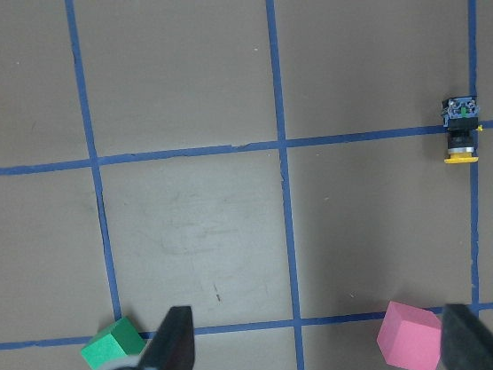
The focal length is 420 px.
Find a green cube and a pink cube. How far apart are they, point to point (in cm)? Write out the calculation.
Green cube: at (119, 341), depth ≈ 51.7 cm
Pink cube: at (410, 330), depth ≈ 49.1 cm
Gap in the image plane ≈ 35.7 cm
Depth gap = 51.7 - 49.1 = 2.6 cm
Straight-line distance = sqrt(gap in the image plane^2 + depth gap^2) = sqrt(35.7^2 + 2.6^2) = 35.8 cm
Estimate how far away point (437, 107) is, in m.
0.509
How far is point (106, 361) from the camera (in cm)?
51.5
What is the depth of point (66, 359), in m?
0.567
